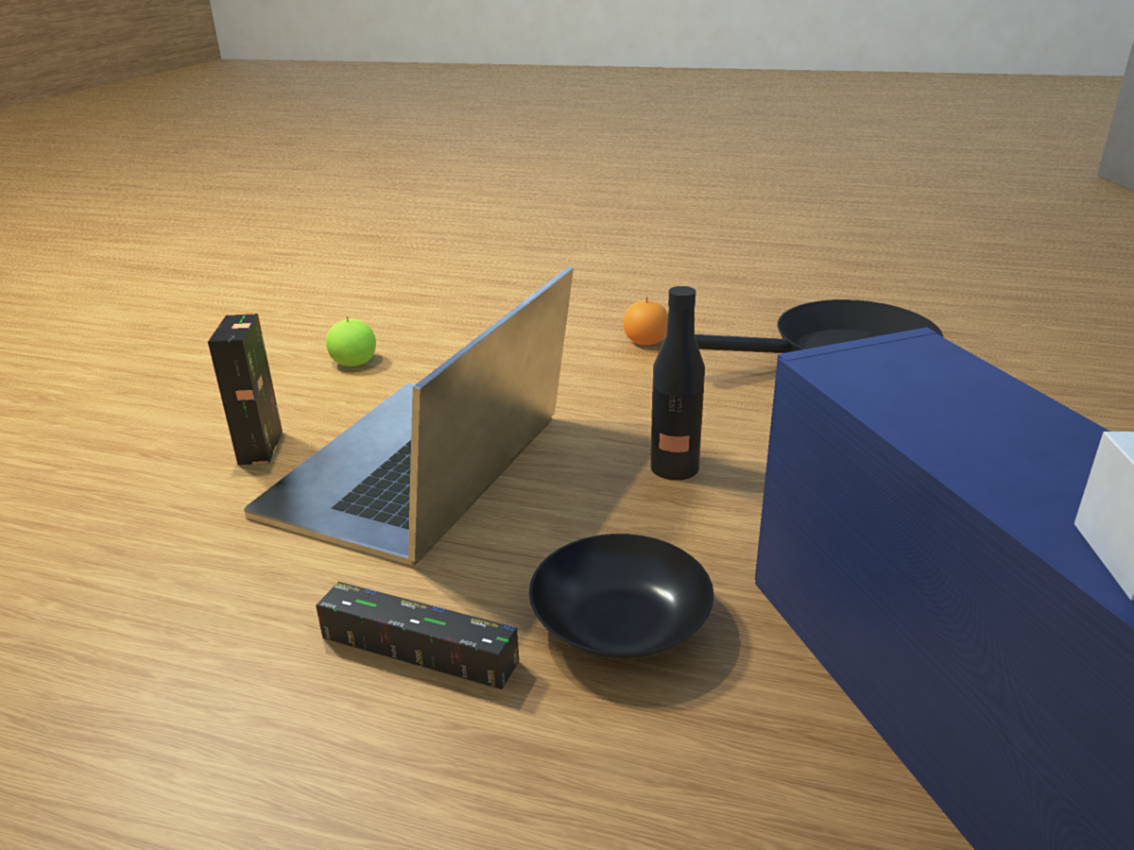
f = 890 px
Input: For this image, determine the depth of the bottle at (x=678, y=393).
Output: 101.5 cm
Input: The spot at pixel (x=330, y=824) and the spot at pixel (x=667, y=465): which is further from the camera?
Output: the spot at pixel (x=667, y=465)
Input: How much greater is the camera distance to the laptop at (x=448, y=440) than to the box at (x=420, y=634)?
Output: 12.2 cm
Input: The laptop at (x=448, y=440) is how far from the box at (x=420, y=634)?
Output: 21.0 cm
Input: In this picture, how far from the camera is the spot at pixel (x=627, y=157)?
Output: 252.3 cm
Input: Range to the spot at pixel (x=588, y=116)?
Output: 305.2 cm
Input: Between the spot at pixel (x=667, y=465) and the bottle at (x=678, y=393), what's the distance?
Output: 9.8 cm
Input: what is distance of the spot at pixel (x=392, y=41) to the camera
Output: 431.5 cm
